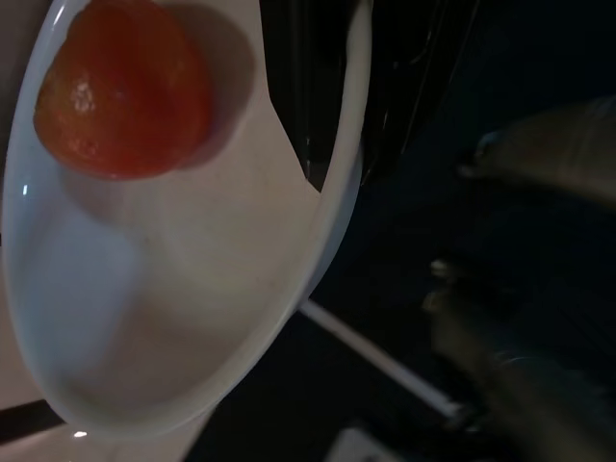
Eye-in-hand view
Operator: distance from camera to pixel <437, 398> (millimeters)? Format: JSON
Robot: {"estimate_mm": 854}
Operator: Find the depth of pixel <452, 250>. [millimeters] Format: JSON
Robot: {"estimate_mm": 845}
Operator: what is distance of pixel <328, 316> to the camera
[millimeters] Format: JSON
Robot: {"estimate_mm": 907}
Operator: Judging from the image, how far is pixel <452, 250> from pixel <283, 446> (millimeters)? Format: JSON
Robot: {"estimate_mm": 634}
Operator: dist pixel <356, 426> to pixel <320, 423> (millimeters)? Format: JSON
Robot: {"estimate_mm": 87}
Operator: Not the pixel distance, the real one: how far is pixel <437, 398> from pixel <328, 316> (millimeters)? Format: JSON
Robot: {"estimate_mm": 305}
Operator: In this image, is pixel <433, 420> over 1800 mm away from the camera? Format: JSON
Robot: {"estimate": false}
